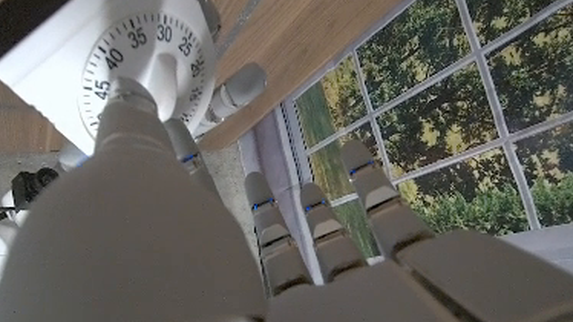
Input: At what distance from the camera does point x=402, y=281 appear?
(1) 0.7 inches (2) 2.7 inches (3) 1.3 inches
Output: 2
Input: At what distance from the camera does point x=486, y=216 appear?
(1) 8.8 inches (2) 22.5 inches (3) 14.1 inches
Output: 2
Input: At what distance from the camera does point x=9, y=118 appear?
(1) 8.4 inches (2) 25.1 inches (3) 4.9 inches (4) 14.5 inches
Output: 2
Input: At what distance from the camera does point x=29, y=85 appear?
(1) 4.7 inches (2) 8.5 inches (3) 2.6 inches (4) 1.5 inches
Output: 1
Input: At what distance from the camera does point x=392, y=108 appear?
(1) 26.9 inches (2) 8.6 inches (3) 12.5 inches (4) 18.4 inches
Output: 1
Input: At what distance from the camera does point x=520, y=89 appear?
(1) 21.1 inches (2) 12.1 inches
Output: 1
